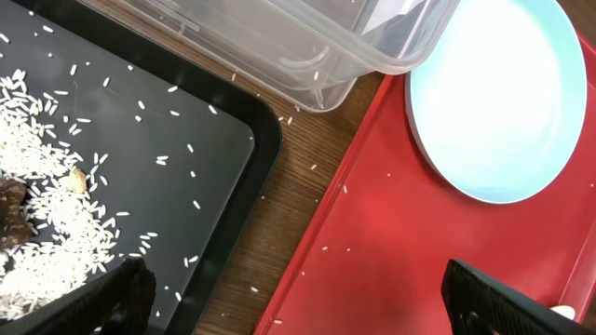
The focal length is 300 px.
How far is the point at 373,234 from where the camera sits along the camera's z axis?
24.2 centimetres

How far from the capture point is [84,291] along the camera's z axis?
0.070 m

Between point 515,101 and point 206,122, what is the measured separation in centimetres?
26.9

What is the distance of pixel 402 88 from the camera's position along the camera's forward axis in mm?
243

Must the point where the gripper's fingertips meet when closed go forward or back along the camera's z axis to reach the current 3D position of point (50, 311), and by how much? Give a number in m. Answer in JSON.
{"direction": "back", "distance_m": 0.033}

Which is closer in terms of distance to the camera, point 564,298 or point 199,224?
point 199,224

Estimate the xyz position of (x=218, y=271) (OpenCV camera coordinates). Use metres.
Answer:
(-0.049, 0.064, 0.187)

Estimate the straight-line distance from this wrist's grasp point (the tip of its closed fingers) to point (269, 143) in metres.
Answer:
0.109

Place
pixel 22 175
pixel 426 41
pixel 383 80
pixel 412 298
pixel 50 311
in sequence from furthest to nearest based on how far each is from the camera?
pixel 412 298 > pixel 383 80 > pixel 22 175 > pixel 426 41 > pixel 50 311

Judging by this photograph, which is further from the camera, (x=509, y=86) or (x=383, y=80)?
(x=509, y=86)

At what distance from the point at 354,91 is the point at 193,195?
0.142 meters

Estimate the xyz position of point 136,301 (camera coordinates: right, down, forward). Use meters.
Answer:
(-0.046, 0.038, 0.086)

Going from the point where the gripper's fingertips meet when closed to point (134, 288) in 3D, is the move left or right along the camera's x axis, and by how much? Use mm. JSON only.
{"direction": "left", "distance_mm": 46}

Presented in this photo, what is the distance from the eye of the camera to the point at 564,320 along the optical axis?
59 mm

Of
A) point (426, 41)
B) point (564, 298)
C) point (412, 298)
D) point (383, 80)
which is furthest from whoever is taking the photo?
point (564, 298)

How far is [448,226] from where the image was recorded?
0.261 meters

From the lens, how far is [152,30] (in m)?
0.191

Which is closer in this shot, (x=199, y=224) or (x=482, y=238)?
(x=199, y=224)

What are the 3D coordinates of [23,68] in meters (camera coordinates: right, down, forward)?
(-0.160, -0.059, 0.175)

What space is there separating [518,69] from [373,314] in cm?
25.1

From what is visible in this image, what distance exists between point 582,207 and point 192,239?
0.376 m

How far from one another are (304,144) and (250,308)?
0.126 metres

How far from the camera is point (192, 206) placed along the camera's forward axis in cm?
20.3

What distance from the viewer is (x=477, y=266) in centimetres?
27.2

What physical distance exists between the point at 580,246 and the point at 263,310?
1.076 ft

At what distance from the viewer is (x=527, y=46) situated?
27.0cm

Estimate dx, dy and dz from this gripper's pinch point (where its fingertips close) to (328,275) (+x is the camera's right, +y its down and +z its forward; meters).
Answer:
(0.024, 0.049, 0.137)
